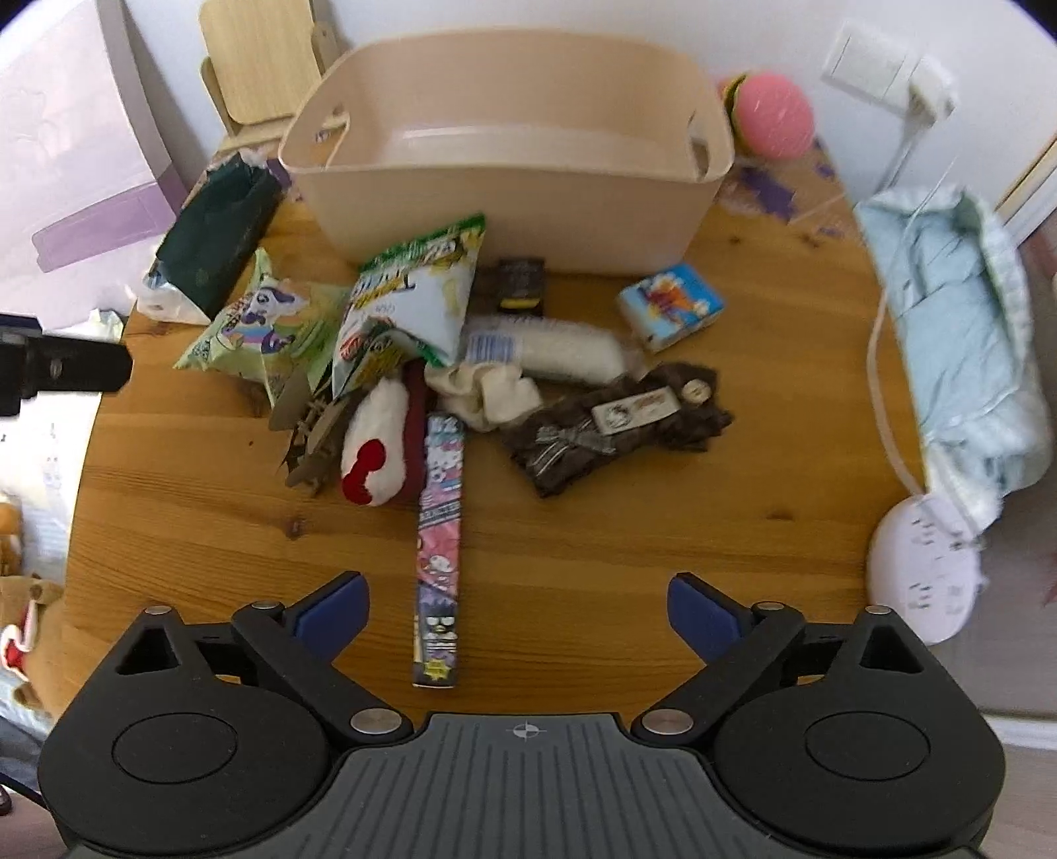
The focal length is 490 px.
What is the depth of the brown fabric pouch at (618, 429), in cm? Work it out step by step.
Physical size ≈ 12.7 cm
Opposite edges: (517, 464), (716, 396)
Apparent size = √((716 - 517)² + (464 - 396)²) = 210 px
Distance from the camera = focal length × physical size / apparent size = 490 × 12.7 / 210 = 29.6 cm
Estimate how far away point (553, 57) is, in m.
0.32
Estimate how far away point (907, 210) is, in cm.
43.3
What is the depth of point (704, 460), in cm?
30.3
